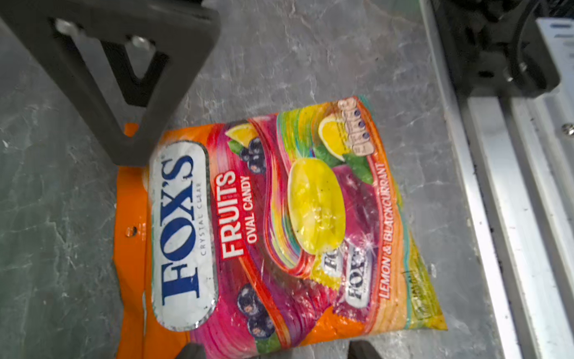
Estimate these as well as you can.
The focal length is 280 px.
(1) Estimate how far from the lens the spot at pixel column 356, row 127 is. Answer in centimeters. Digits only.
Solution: 16.8
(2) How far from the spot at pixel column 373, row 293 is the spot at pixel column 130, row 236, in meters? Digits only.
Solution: 0.128
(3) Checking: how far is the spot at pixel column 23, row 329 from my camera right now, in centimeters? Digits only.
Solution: 13.7
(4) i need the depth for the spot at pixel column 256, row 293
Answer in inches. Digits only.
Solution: 5.1
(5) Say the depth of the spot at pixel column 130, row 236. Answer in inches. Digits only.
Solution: 5.7
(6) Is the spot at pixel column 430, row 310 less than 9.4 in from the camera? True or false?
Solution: true
